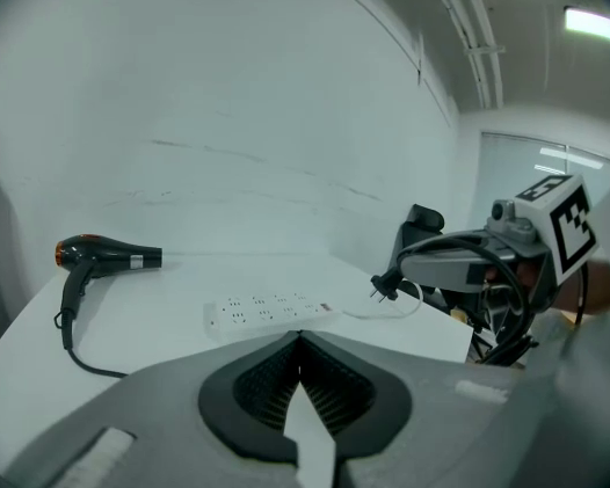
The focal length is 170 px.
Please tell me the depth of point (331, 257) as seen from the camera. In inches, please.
28.6 inches
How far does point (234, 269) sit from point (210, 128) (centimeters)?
39.9 centimeters
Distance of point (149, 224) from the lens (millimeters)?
378 millimeters
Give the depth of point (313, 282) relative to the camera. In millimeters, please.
472 millimeters
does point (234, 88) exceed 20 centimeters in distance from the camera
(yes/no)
yes
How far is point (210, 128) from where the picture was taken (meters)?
0.398 meters
